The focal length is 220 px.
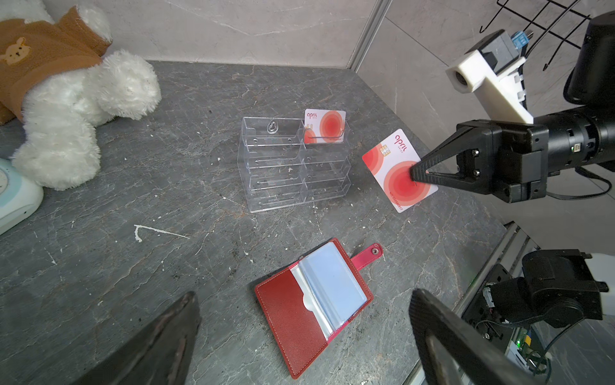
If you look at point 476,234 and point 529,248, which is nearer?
point 476,234

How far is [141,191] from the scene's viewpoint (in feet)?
1.015

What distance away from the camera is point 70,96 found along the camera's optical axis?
286 mm

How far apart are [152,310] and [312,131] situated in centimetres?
32.1

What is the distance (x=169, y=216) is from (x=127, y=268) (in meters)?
0.072

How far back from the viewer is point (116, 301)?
0.236m

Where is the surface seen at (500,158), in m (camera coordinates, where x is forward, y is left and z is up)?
(0.219, -0.197, 0.023)

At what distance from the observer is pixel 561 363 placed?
15.28 inches

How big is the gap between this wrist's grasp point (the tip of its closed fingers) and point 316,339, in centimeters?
22.5

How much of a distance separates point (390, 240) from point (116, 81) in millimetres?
475

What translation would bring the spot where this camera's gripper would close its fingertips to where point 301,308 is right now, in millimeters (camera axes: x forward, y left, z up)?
(193, 6, -106)

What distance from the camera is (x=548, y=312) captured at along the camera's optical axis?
1.045ft

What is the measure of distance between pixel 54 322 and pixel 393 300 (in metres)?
0.414

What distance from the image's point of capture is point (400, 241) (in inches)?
16.78

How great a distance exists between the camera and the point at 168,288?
257 mm

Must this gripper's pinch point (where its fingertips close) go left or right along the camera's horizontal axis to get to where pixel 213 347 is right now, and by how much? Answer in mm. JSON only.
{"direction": "left", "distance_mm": 104}

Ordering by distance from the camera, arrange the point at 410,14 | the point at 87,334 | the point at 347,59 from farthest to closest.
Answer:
the point at 347,59
the point at 410,14
the point at 87,334

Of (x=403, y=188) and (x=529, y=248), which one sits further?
(x=529, y=248)

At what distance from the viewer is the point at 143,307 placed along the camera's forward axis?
0.240m

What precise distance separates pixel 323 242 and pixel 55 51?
444 millimetres

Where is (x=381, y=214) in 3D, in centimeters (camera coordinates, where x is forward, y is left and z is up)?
(45.1, -15.6, -6.1)

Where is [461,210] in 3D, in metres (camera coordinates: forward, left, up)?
(0.557, -0.401, -0.067)

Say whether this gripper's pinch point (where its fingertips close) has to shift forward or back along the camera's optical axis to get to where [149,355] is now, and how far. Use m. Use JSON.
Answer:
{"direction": "back", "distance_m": 0.029}

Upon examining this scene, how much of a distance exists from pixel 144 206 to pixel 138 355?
0.298 metres

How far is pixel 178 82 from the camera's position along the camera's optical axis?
1.523 ft

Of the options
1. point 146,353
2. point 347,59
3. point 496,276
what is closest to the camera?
point 146,353
